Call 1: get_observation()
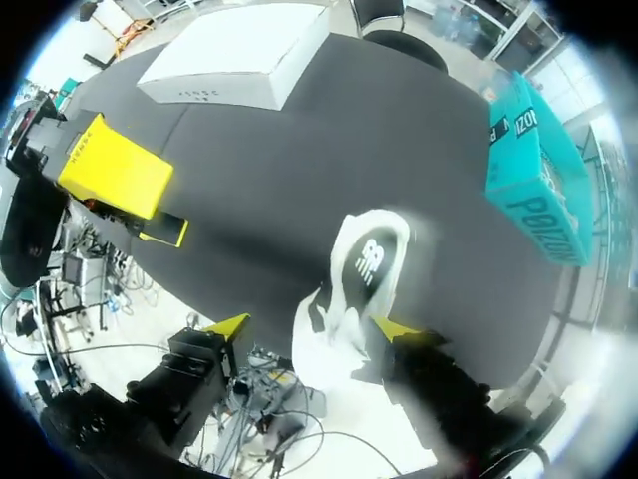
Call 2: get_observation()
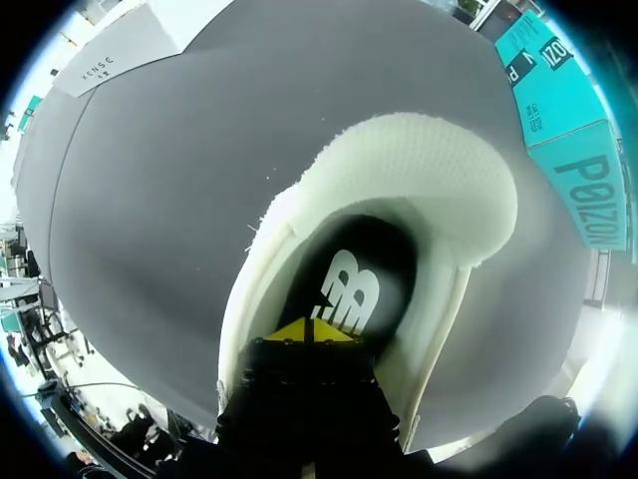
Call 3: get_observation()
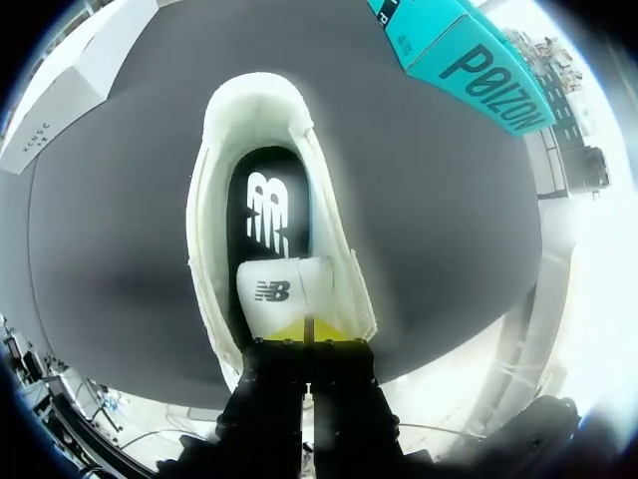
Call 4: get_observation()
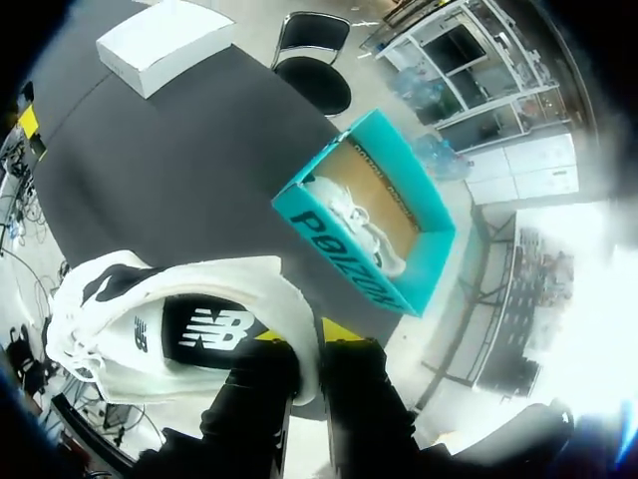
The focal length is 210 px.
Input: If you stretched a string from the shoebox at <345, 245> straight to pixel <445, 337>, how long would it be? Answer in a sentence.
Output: The Euclidean distance from the shoebox at <345, 245> to pixel <445, 337> measures 260.2 cm.
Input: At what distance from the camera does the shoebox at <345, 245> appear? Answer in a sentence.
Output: The shoebox at <345, 245> lies at roughly 36.0 cm from the camera.
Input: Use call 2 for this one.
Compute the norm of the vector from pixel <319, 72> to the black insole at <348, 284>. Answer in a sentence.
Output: The direct distance between pixel <319, 72> and the black insole at <348, 284> works out to 16.9 cm.
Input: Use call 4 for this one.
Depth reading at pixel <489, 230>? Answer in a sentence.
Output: In camera coordinates, pixel <489, 230> has a depth of 272.8 cm.
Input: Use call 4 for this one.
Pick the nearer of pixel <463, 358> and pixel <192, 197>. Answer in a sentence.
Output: For pixel <463, 358> versus pixel <192, 197>, closer to the camera is pixel <192, 197>.
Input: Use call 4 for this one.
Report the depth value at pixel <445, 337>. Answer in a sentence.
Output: Pixel <445, 337> is at a depth of 204.1 cm.
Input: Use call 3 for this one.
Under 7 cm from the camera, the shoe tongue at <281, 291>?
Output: No
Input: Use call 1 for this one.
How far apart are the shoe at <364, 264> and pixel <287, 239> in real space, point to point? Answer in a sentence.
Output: Taking depth into account, the shoe at <364, 264> and pixel <287, 239> are 12.7 cm apart.
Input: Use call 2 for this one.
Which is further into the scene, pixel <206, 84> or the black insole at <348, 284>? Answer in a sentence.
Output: Comparing the black insole at <348, 284> and pixel <206, 84>, the more distant object is pixel <206, 84>.
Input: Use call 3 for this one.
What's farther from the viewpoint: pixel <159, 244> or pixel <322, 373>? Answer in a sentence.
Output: Of pixel <159, 244> and pixel <322, 373>, the more remote from the camera is pixel <159, 244>.
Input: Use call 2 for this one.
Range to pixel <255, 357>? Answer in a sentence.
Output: The distance between the camera and pixel <255, 357> comes out to 7.1 cm.
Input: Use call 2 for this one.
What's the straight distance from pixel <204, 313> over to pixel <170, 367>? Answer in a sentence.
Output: The distance separating pixel <204, 313> and pixel <170, 367> is roughly 8.6 cm.
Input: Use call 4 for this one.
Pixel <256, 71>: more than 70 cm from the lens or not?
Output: No
